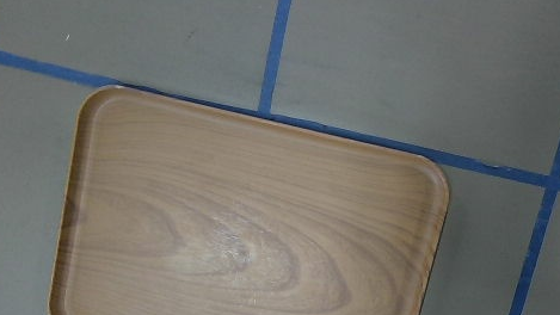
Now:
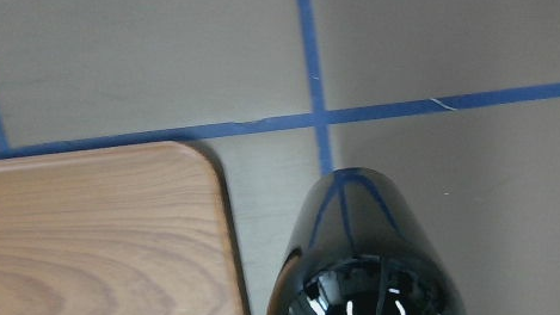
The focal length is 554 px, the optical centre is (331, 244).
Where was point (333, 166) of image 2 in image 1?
[546, 227]
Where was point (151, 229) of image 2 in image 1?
[360, 225]
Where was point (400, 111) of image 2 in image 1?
out of view
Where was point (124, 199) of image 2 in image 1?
[349, 191]
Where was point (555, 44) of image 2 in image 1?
out of view
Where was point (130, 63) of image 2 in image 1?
[410, 78]
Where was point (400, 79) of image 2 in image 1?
out of view
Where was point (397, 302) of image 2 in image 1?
out of view
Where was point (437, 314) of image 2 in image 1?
moved
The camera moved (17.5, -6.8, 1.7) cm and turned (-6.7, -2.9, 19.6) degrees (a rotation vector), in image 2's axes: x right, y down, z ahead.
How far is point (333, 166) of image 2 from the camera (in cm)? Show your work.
In image 1: (546, 227)
Lens distortion: small
With the camera's turn undone = (546, 227) rotated by (6.7, 2.9, -19.6) degrees = (552, 83)
Parallax in x = 552 - 333 = 219 px
Pixels from centre = 552 - 331 = 221 px
Depth = (focal length × move right - pixels from centre × move ahead) / parallax = (554 × 17.5 - 221 × 1.7) / 219 = (9695 - 375.7) / 219 = 9319.3 / 219 = 42.6 cm
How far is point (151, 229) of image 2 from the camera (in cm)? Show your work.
In image 1: (360, 225)
Lens distortion: small
With the camera's turn undone = (360, 225) rotated by (6.7, 2.9, -19.6) degrees = (369, 147)
Parallax in x = 369 - 151 = 218 px
Pixels from centre = 369 - 331 = 38 px
Depth = (focal length × move right - pixels from centre × move ahead) / parallax = (554 × 17.5 - 38 × 1.7) / 218 = (9695 - 64.6) / 218 = 9630.4 / 218 = 44.2 cm
